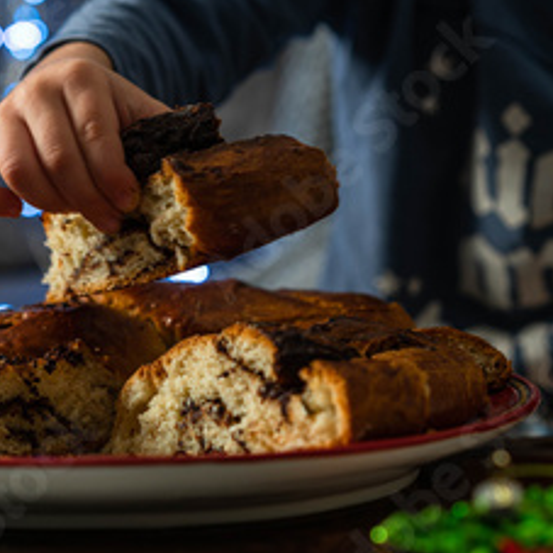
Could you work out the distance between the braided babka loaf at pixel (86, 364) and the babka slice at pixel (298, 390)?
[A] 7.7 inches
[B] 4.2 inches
B
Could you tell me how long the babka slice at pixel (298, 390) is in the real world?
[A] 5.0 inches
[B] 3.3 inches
A
